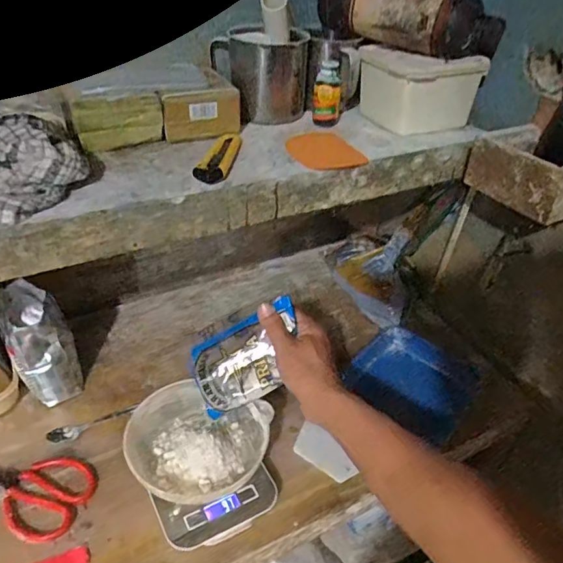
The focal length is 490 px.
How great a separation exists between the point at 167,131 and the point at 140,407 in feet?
1.138

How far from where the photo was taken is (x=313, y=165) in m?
0.587

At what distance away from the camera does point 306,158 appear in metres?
0.596

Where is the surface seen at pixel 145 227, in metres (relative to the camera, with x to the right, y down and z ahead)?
(-0.142, -0.056, 0.520)

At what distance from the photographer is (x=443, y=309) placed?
86.1cm

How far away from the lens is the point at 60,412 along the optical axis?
0.685m

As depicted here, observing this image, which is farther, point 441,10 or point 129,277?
point 129,277

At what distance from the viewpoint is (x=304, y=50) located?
672 mm

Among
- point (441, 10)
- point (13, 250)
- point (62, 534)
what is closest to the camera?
point (13, 250)

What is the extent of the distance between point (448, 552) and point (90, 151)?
21.95 inches

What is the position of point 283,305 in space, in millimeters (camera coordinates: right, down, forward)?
(2, 28, 559)

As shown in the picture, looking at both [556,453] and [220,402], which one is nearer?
[220,402]

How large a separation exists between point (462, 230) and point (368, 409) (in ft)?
1.392

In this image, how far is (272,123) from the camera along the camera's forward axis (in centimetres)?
70.5

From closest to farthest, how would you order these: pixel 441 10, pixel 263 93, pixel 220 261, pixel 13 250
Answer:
pixel 13 250 → pixel 441 10 → pixel 263 93 → pixel 220 261

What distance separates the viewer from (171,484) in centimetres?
57.1

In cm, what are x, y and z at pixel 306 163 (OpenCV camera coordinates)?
(2.9, -13.8, 59.1)

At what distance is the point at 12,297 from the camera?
0.658 meters

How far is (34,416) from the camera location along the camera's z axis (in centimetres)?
67.4

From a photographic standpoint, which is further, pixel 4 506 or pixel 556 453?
pixel 556 453

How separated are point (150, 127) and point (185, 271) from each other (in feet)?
1.136

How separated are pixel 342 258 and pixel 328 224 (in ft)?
0.320

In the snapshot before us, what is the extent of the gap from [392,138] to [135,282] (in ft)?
1.595
